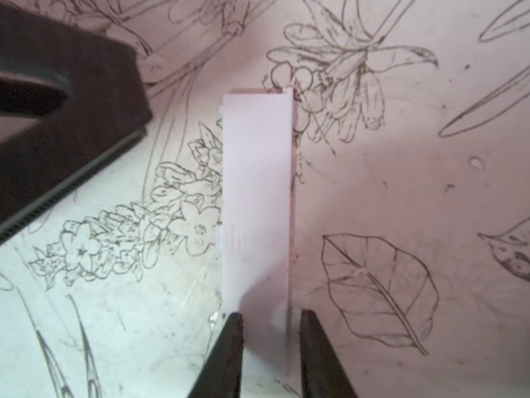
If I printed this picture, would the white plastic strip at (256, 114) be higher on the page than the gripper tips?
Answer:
Yes.
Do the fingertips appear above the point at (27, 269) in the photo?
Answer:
No.
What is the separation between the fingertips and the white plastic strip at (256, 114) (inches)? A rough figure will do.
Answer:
Approximately 3 inches.
